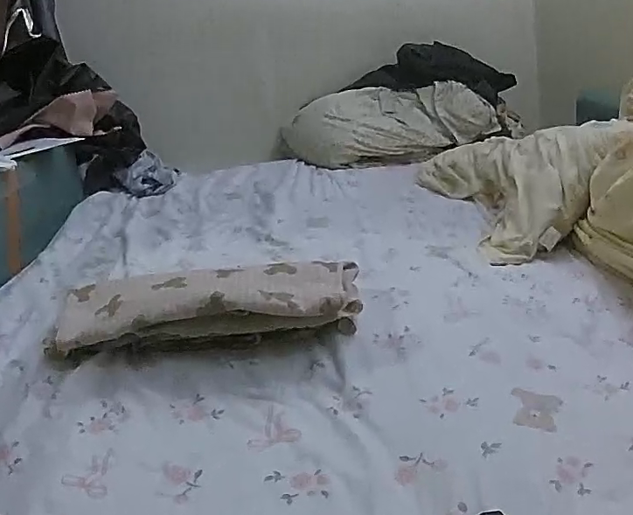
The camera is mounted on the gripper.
[INFO] front-most of point column 604, row 385, point column 559, row 321: point column 604, row 385
[INFO] line length point column 559, row 321 to point column 184, row 70: 134.5 centimetres
[INFO] point column 562, row 58 rearward offset from point column 330, row 446: 108.5 centimetres
[INFO] depth at point column 416, row 443: 43.9 centimetres
[INFO] depth to point column 184, row 70: 157.1 centimetres
